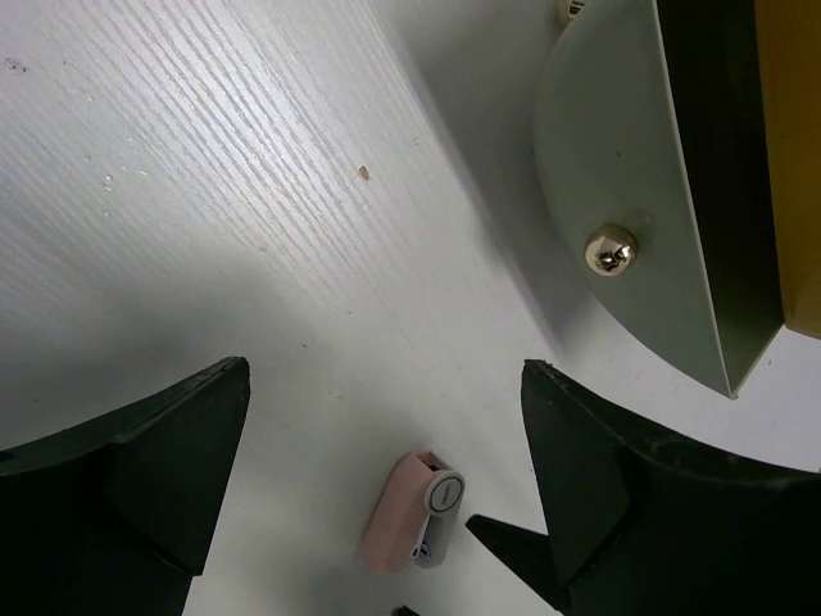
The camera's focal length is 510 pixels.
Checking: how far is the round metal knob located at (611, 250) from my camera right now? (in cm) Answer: 22.3 cm
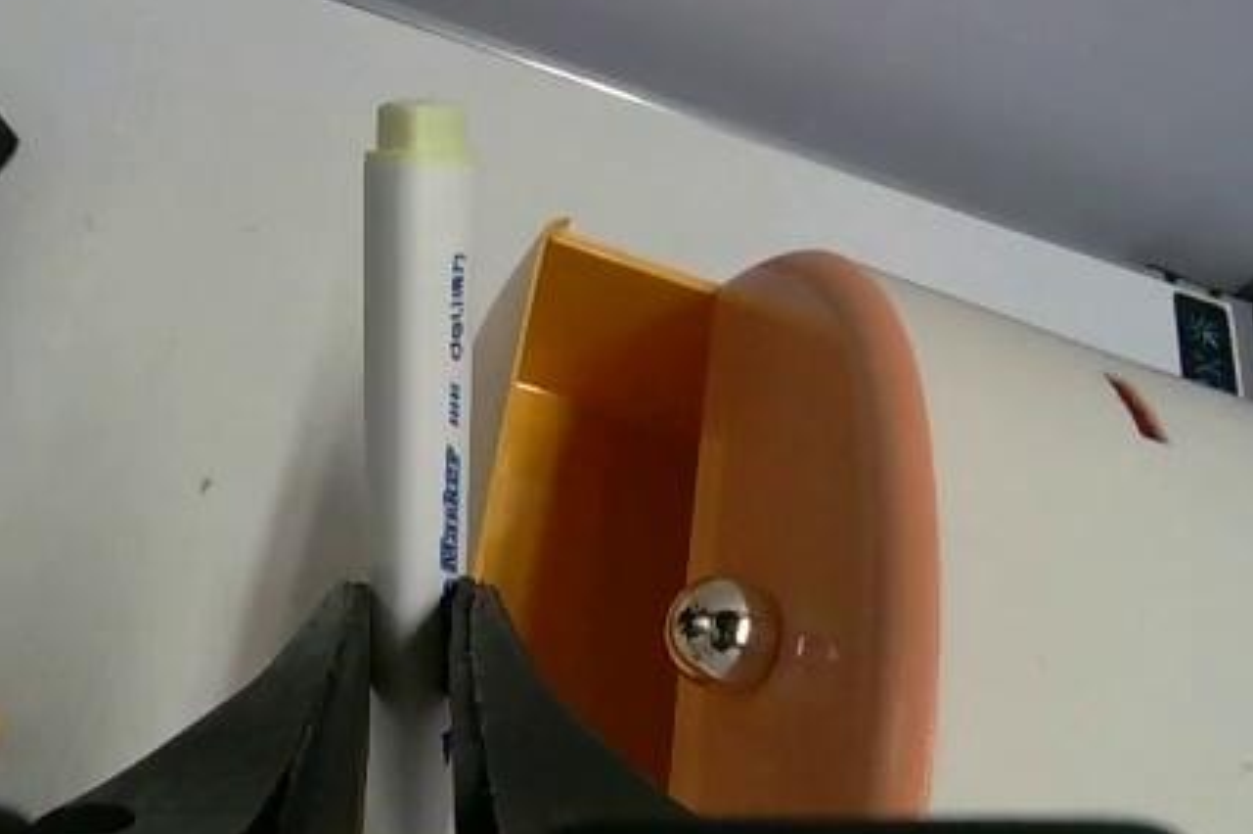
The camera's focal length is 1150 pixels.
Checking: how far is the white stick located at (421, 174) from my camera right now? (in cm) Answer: 12.9 cm
